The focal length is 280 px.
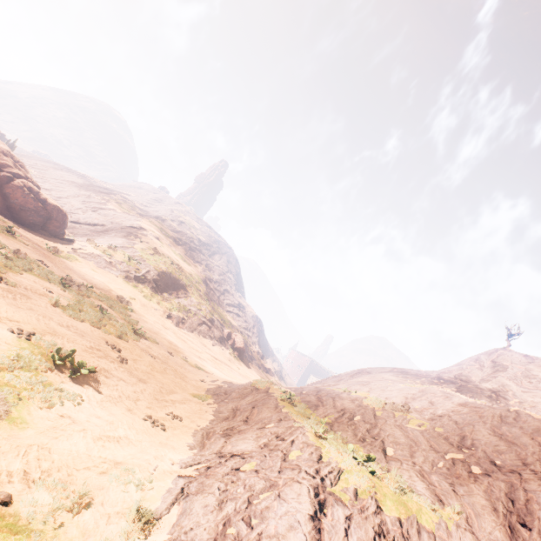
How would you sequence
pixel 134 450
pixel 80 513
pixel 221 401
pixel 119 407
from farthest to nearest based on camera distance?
pixel 221 401
pixel 119 407
pixel 134 450
pixel 80 513

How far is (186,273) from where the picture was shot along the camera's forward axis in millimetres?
45394

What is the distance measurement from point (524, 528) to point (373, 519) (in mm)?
4566

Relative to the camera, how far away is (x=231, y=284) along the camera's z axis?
243ft

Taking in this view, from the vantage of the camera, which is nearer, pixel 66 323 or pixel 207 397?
pixel 66 323

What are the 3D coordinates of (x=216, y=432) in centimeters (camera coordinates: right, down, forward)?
(-182, 545, 932)

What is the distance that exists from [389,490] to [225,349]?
116 ft

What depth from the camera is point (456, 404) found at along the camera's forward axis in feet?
46.8

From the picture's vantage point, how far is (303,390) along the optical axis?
53.8 feet

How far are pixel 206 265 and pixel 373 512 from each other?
2452 inches

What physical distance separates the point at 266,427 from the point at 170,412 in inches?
133

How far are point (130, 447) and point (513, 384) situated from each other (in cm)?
3603

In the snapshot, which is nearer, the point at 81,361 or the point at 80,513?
the point at 80,513

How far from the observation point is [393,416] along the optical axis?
12.4 metres

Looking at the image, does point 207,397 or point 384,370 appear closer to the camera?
point 207,397

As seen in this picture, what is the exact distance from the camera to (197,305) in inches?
1538

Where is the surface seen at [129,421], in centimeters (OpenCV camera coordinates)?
(-393, 420, 774)

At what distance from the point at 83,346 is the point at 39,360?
2.93 meters

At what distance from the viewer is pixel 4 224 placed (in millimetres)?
20618

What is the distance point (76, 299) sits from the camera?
50.1ft

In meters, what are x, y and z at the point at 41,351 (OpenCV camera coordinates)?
(-6.57, 2.34, 8.01)

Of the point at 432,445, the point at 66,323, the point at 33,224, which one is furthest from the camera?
the point at 33,224

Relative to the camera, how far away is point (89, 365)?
362 inches
